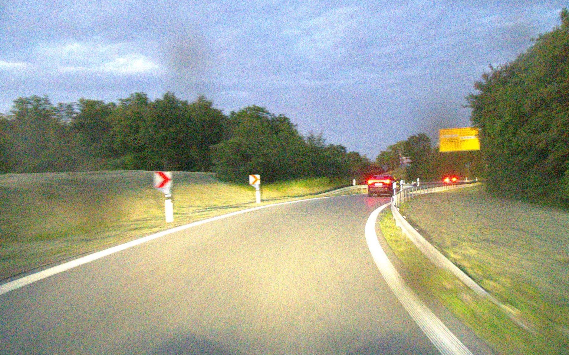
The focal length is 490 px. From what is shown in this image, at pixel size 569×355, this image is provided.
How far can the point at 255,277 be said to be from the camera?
763 centimetres

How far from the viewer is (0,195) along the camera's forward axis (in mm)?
13515

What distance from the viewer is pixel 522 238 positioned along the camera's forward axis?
12.5m

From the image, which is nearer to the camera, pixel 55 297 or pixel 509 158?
pixel 55 297

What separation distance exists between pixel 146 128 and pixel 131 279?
33996 mm

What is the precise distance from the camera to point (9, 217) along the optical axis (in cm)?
1223

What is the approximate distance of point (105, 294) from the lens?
6.40 m

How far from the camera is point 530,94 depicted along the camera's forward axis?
29.3m

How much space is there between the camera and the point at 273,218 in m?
18.6

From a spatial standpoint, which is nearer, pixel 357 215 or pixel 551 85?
pixel 357 215

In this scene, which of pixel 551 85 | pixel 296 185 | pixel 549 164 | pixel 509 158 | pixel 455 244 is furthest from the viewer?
pixel 296 185

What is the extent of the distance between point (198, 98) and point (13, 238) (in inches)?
1465

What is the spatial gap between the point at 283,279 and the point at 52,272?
12.1 ft

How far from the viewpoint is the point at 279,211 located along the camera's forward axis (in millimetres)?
22692

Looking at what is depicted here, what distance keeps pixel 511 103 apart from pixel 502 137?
8.27 feet

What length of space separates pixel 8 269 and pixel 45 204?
6852 mm

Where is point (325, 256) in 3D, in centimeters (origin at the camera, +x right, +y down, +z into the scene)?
(82, 152, 989)

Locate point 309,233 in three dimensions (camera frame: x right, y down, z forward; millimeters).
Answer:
(697, 1507, 13648)

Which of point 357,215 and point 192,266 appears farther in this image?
point 357,215

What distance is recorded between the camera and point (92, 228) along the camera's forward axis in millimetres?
14004

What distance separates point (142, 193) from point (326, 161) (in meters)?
34.5

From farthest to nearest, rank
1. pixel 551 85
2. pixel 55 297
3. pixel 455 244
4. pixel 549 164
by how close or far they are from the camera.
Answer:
1. pixel 551 85
2. pixel 549 164
3. pixel 455 244
4. pixel 55 297

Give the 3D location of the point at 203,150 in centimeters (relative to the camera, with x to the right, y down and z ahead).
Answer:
(-777, -243, 4697)
